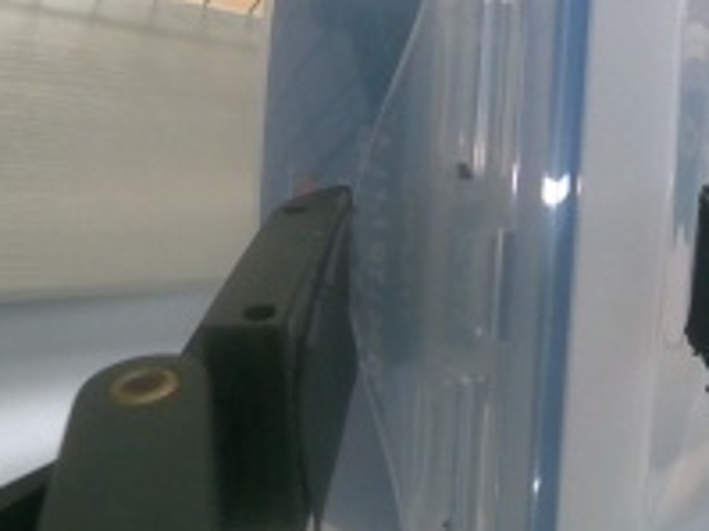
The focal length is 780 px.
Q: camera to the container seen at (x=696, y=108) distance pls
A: Measured from the camera, the container seen at (x=696, y=108) is 14.1 centimeters away.
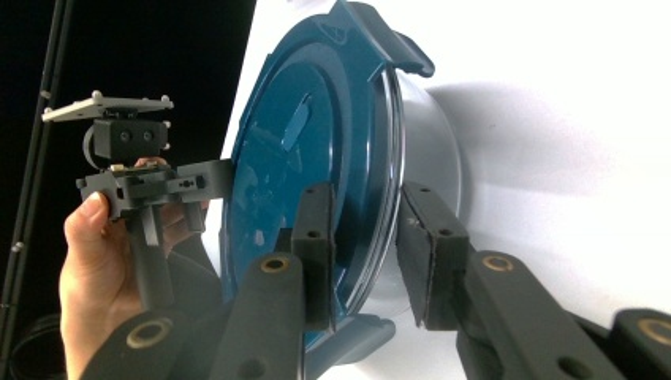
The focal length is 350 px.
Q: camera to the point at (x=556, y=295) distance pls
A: Measured from the camera, the point at (x=556, y=295) is 11.0 centimeters away.
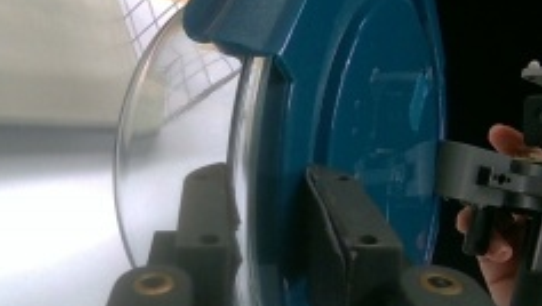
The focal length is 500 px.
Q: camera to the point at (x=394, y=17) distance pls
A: Measured from the camera, the point at (x=394, y=17) is 19.0 centimeters away.
